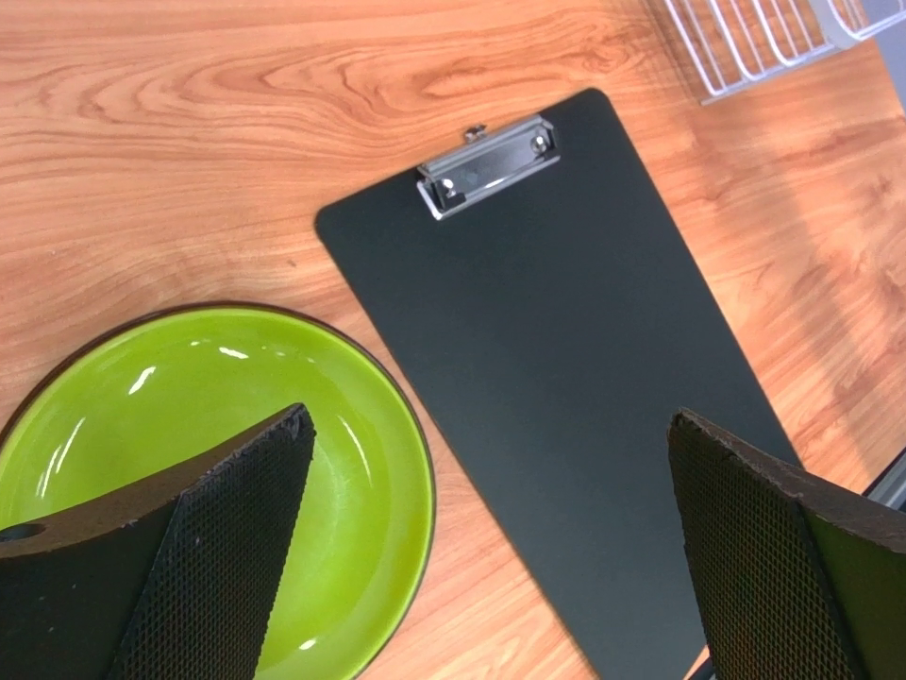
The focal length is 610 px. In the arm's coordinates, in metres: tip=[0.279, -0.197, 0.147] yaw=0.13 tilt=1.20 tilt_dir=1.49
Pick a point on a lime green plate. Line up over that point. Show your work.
Lime green plate: pixel (194, 371)
Spot straight below the gripper: (342, 460)
Offset right in the picture ≈ -0.061 m
Offset up in the picture ≈ 0.029 m
Picture right, in the arm's axes = (cos(yaw), sin(yaw)) = (cos(0.13), sin(0.13)) = (0.992, 0.130)
Picture up, in the arm's axes = (-sin(yaw), cos(yaw)) = (-0.130, 0.992)
Move = offset right * picture right + offset up * picture up = -0.061 * (0.992, 0.130) + 0.029 * (-0.130, 0.992) = (-0.064, 0.021) m
Target = tip + move = (0.279, -0.197) + (-0.064, 0.021) = (0.215, -0.176) m
Length of the move = sqrt((-0.064)^2 + 0.021^2) = 0.067 m
Lined up already (within 0.02 m)? 0.067 >= 0.02, so no
